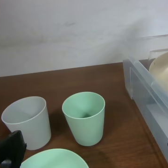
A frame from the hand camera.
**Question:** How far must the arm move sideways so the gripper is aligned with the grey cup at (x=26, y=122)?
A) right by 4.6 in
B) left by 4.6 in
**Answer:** B)

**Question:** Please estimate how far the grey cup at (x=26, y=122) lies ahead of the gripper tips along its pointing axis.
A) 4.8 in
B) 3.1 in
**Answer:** A)

